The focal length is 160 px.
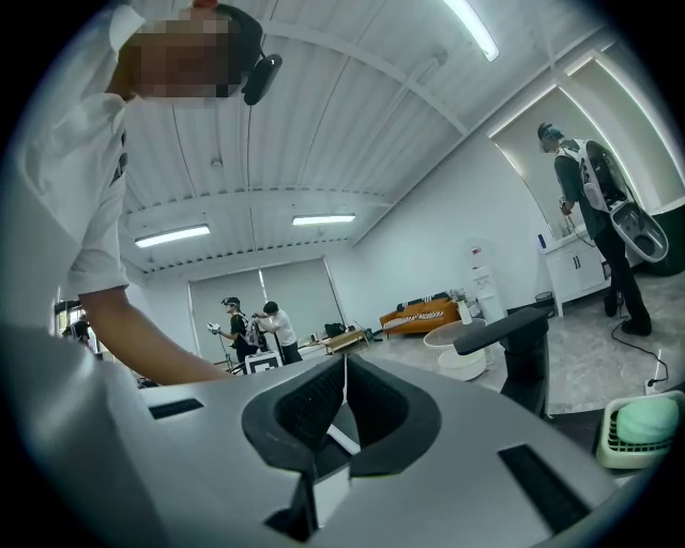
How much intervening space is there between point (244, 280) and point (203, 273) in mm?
1021

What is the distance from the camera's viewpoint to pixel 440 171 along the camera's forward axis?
2439 mm

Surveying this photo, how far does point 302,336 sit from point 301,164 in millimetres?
3785

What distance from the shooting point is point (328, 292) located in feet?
15.225

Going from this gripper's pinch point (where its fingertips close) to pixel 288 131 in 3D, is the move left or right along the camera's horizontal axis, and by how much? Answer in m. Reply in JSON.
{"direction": "left", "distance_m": 0.626}

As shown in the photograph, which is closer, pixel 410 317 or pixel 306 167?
pixel 306 167

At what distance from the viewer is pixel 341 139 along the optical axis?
5.665 ft

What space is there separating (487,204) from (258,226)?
406.2 cm

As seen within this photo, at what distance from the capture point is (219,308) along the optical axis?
127.05 inches

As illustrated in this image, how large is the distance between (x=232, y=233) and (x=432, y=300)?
4191 mm

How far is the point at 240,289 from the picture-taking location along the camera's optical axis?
11.756 ft

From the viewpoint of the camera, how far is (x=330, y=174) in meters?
2.289

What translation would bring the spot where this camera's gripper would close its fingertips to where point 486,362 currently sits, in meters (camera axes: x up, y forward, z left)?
(-0.745, 0.976, -1.287)

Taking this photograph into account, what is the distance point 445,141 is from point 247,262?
4879 mm

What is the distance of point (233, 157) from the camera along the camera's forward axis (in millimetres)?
1424

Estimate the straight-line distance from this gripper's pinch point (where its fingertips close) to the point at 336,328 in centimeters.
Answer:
422.6

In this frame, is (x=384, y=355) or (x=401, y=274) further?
(x=401, y=274)

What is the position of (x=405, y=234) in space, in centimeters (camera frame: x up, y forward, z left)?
(89.3, 347.2, -134.5)

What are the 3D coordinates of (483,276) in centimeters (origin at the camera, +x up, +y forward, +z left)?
(-3.1, 194.6, -201.1)

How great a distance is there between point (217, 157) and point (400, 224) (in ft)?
11.513

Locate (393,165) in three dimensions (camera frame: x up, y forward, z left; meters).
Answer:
(1.895, 2.438, -0.830)

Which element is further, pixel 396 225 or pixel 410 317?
pixel 396 225

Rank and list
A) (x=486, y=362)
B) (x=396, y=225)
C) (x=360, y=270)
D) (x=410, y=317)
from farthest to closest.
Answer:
(x=360, y=270) → (x=396, y=225) → (x=410, y=317) → (x=486, y=362)

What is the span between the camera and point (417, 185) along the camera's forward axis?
291.6cm

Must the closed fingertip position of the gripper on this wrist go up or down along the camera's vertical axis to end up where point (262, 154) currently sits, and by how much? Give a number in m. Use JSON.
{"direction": "up", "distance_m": 1.492}

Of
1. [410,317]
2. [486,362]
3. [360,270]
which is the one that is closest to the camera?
[486,362]

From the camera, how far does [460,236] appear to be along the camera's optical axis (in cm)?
243.5
